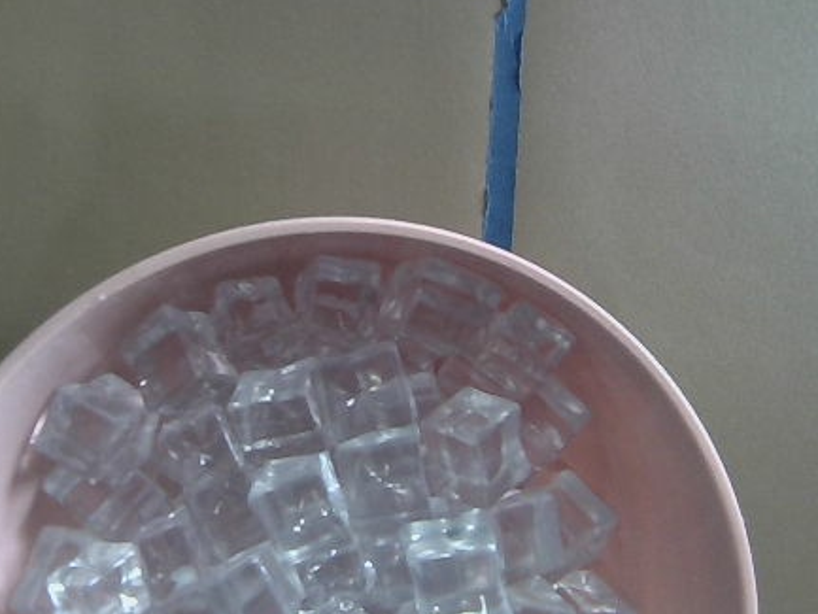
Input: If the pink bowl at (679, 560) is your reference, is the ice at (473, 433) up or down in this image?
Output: Up
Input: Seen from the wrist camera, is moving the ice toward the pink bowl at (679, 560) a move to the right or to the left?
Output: Right
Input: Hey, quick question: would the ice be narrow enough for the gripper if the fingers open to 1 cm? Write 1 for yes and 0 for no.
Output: 0
